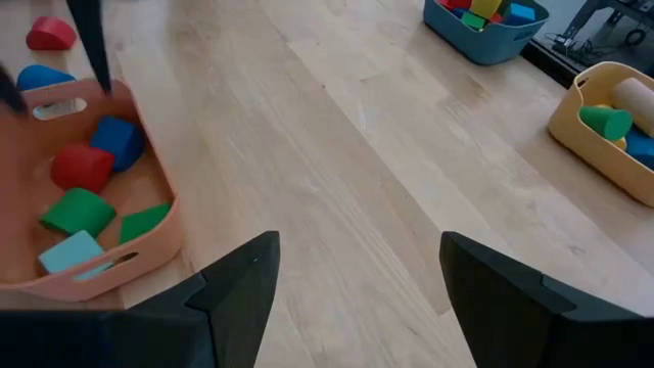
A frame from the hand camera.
Which way does the red block near 83,164 slide in the picture if it's pulled toward the green half-round block near 609,122, right or left?
A. right
B. left
A

If the arm is centered on the green half-round block near 609,122 and needs to be centered on the red block near 83,164, does it move left or right in the camera view?
A. left
B. right
A

